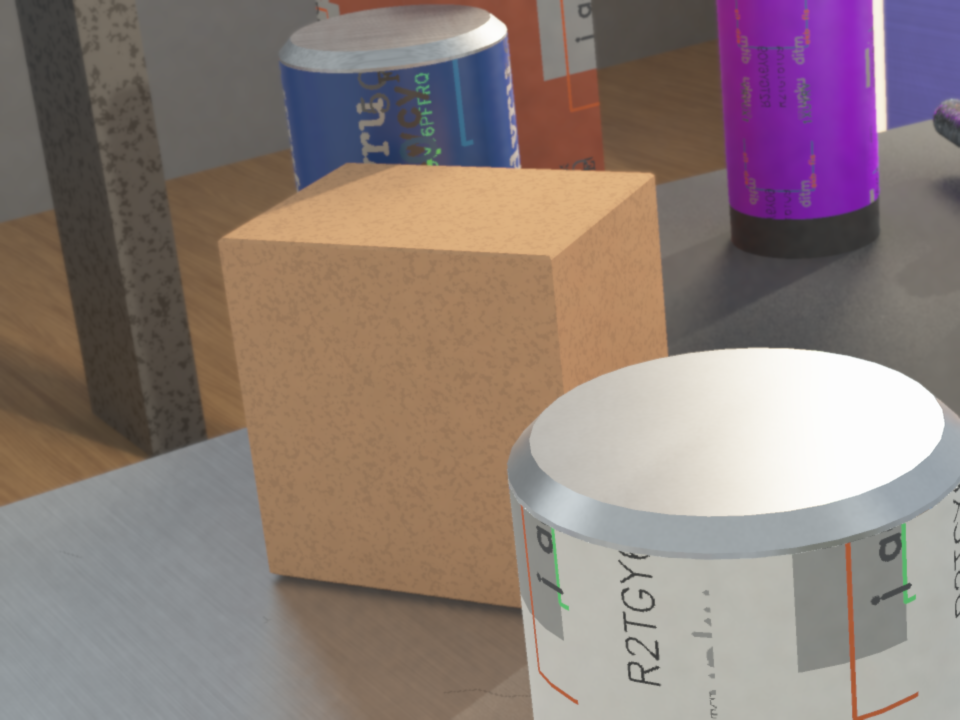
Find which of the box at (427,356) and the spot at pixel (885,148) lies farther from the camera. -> the spot at pixel (885,148)
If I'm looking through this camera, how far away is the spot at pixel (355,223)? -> 49.9 cm
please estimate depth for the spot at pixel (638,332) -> 51.2 cm
